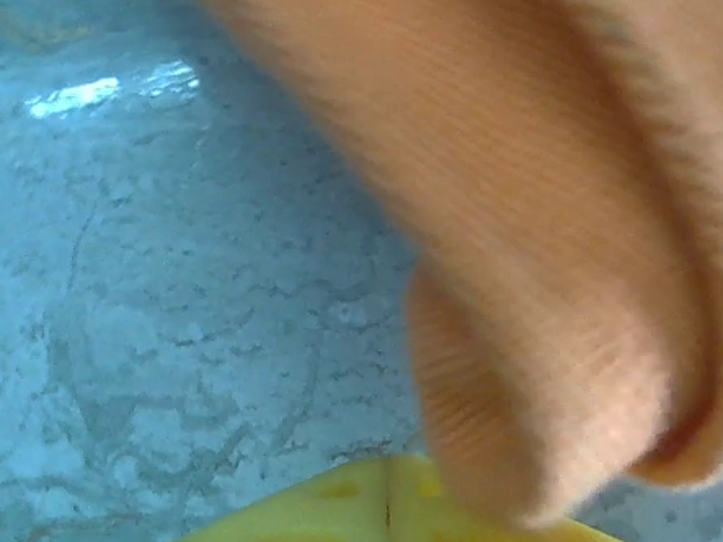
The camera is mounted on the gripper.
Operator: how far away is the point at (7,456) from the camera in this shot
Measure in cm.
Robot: 11
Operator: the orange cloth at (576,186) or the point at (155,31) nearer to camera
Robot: orange cloth at (576,186)
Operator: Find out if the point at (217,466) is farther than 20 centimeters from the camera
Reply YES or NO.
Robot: NO.
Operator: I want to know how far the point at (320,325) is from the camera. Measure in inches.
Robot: 5
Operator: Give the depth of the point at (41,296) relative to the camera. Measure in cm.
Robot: 12
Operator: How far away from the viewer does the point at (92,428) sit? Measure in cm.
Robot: 11
